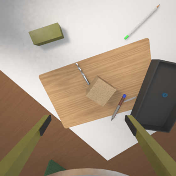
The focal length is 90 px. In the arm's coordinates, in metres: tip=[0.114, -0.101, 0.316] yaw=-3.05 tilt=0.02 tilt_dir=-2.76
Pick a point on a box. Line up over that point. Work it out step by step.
Box: at (100, 90)
Where the gripper would land: (86, 80)
Gap right in the picture: about 0.044 m
Gap up in the picture: about -0.025 m
Picture right, in the arm's axes = (cos(yaw), sin(yaw)) = (cos(-3.05), sin(-3.05)) = (-0.996, -0.091)
Picture up, in the arm's axes = (-sin(yaw), cos(yaw)) = (0.091, -0.996)
Move = gap right * picture right + gap up * picture up = 0.044 * (-0.996, -0.091) + (-0.025) * (0.091, -0.996) = (-0.046, 0.021) m
New position = tip + move = (0.114, -0.101) + (-0.046, 0.021) = (0.068, -0.080) m
Length of the move = sqrt((-0.046)^2 + 0.021^2) = 0.051 m
Lined up already (within 0.02 m)? 0.051 >= 0.02, so no
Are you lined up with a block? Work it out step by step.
Block: at (46, 34)
Where the gripper would land: (86, 80)
Gap right in the picture: about -0.120 m
Gap up in the picture: about 0.147 m
Picture right, in the arm's axes = (cos(yaw), sin(yaw)) = (cos(-3.05), sin(-3.05)) = (-0.996, -0.091)
Picture up, in the arm's axes = (-sin(yaw), cos(yaw)) = (0.091, -0.996)
Move = gap right * picture right + gap up * picture up = -0.120 * (-0.996, -0.091) + 0.147 * (0.091, -0.996) = (0.133, -0.135) m
New position = tip + move = (0.114, -0.101) + (0.133, -0.135) = (0.247, -0.236) m
Length of the move = sqrt(0.133^2 + (-0.135)^2) = 0.190 m
Lined up (within 0.02 m)? 0.190 >= 0.02, so no
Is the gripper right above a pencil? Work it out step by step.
Pencil: at (141, 22)
Where the gripper would land: (86, 80)
Gap right in the picture: about 0.176 m
Gap up in the picture: about 0.187 m
Picture right, in the arm's axes = (cos(yaw), sin(yaw)) = (cos(-3.05), sin(-3.05)) = (-0.996, -0.091)
Picture up, in the arm's axes = (-sin(yaw), cos(yaw)) = (0.091, -0.996)
Move = gap right * picture right + gap up * picture up = 0.176 * (-0.996, -0.091) + 0.187 * (0.091, -0.996) = (-0.158, -0.202) m
New position = tip + move = (0.114, -0.101) + (-0.158, -0.202) = (-0.044, -0.303) m
Length of the move = sqrt((-0.158)^2 + (-0.202)^2) = 0.256 m
Lined up (within 0.02 m)? 0.256 >= 0.02, so no
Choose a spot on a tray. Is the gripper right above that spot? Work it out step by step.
Tray: at (153, 103)
Where the gripper would land: (86, 80)
Gap right in the picture: about 0.287 m
Gap up in the picture: about -0.106 m
Picture right, in the arm's axes = (cos(yaw), sin(yaw)) = (cos(-3.05), sin(-3.05)) = (-0.996, -0.091)
Picture up, in the arm's axes = (-sin(yaw), cos(yaw)) = (0.091, -0.996)
Move = gap right * picture right + gap up * picture up = 0.287 * (-0.996, -0.091) + (-0.106) * (0.091, -0.996) = (-0.295, 0.079) m
New position = tip + move = (0.114, -0.101) + (-0.295, 0.079) = (-0.181, -0.022) m
Length of the move = sqrt((-0.295)^2 + 0.079^2) = 0.305 m
Lined up (within 0.02 m)? 0.305 >= 0.02, so no
